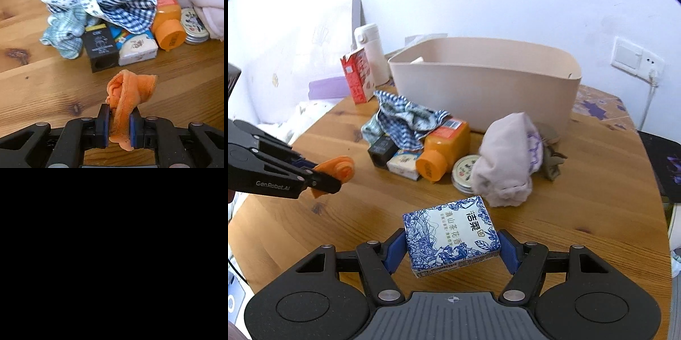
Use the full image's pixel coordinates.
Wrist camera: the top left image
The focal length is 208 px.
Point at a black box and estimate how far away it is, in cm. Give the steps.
Location: (100, 50)
Edges: (94, 26), (107, 68)
Span in the image = √((107 − 94)² + (68 − 26)²) = 44 px
True span ≈ 5.4 cm
Depth = focal length × true span / span in the image = 208 × 5.4 / 44 = 25.5 cm
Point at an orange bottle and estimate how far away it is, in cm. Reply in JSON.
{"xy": [168, 22], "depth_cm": 24.7}
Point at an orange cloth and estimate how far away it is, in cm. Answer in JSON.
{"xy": [128, 97], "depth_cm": 12.0}
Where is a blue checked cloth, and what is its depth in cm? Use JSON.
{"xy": [117, 0], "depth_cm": 20.6}
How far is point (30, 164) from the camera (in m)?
0.064
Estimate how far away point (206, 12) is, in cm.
25.7
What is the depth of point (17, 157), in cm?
6.1
